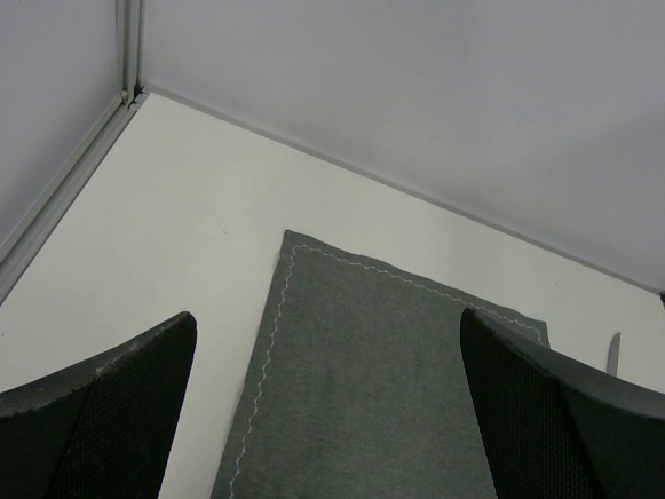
Say the depth of pixel x=654, y=113.
27.3 inches
Give the depth of pixel x=314, y=456 relative to the camera.
20.4 inches
In terms of distance to the camera, which is greater: pixel x=539, y=97 or pixel x=185, y=361?
Pixel x=539, y=97
Compare pixel x=214, y=64 with pixel x=618, y=229: which one is closer to the camera?
Pixel x=214, y=64
